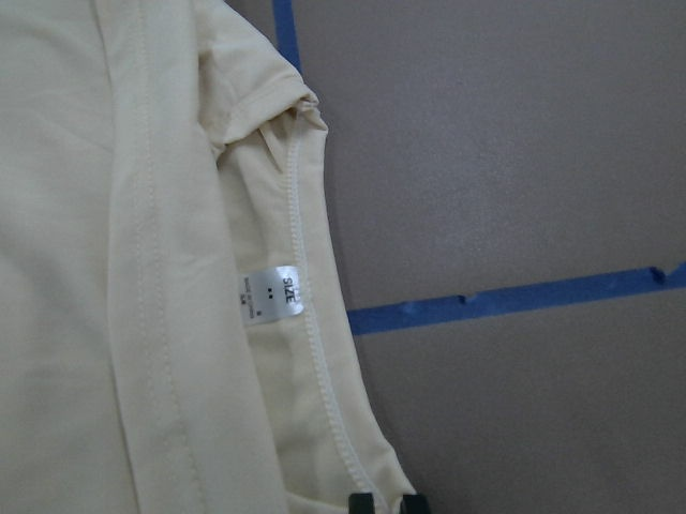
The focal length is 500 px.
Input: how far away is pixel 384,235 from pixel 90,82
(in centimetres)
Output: About 16.6 cm.
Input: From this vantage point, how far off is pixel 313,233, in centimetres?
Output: About 19.8 cm.
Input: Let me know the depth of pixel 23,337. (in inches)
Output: About 7.4 in.
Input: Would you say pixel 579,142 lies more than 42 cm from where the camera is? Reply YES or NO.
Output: NO.
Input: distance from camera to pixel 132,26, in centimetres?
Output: About 24.8 cm.
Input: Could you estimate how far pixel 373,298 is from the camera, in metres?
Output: About 0.190 m.
